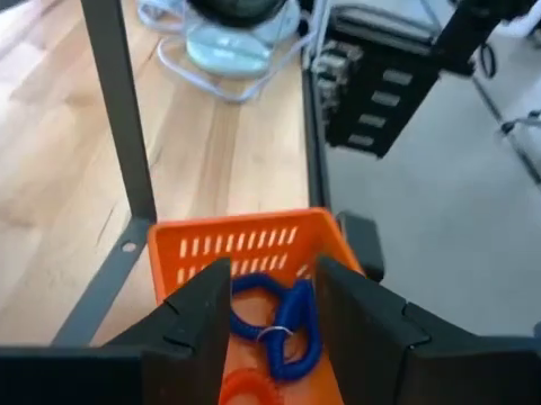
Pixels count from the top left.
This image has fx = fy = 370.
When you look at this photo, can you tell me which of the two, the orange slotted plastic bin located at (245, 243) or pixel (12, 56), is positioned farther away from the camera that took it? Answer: pixel (12, 56)
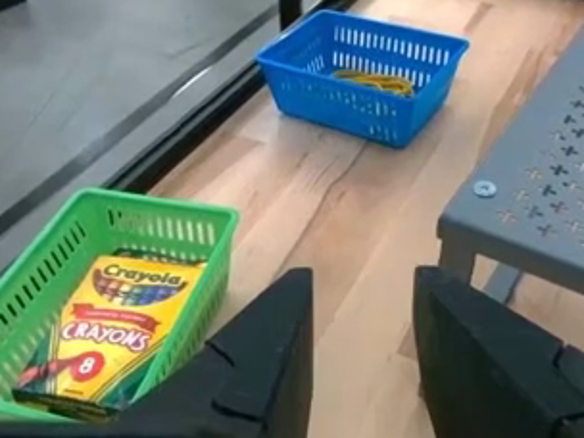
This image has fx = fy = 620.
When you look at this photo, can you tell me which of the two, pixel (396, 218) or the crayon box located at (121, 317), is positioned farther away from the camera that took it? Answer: pixel (396, 218)
